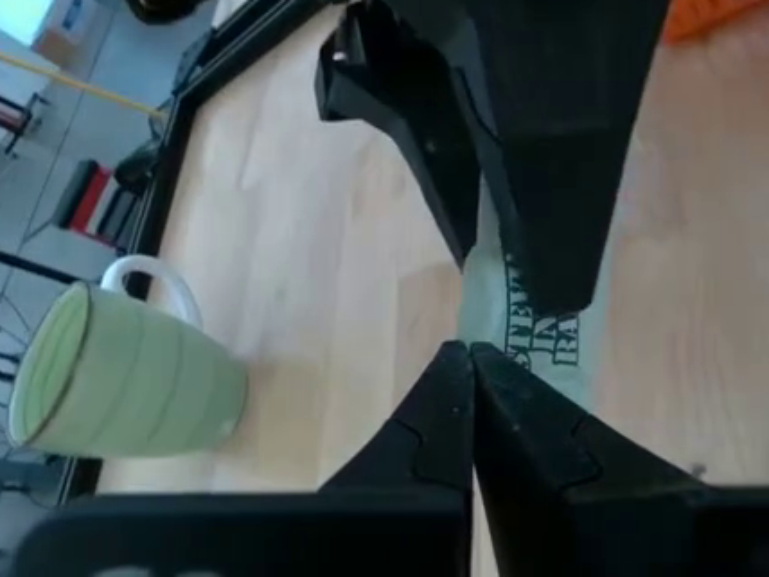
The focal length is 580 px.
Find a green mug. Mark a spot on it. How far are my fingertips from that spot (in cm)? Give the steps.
Where the fingertips would meet: pixel (462, 361), depth ≈ 11.0 cm
Green mug: pixel (130, 387), depth ≈ 28.6 cm
Forward = object depth − fingertip depth = 28.6 − 11.0 = 17.6 cm
Right of the fingertips ≈ -14.8 cm
Down from the fingertips ≈ 4.4 cm
Distance = √(forward² + right² + down²) = √(17.6² + (-14.8)² + 4.4²) = 23.4 cm
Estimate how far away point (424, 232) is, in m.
0.299
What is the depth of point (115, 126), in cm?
413.8
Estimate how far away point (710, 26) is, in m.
0.232
